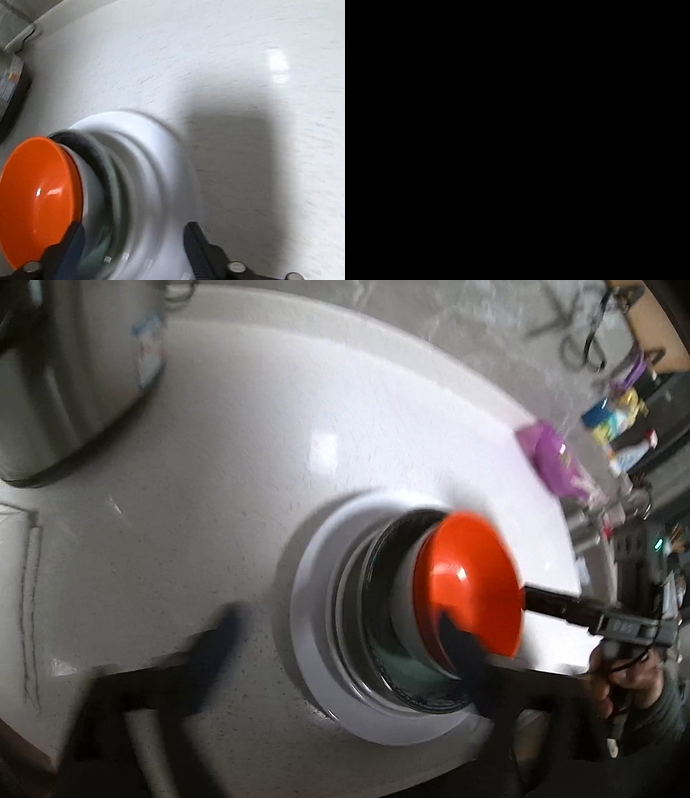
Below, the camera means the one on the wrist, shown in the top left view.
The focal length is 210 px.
- pixel (176, 69) vs the tabletop at pixel (288, 147) farther: Pixel (176, 69).
- pixel (149, 41) vs pixel (126, 111) nearer: Pixel (126, 111).
- distance camera to pixel (104, 252): 12.6 cm.
- pixel (261, 267) distance from lens: 13.2 cm.
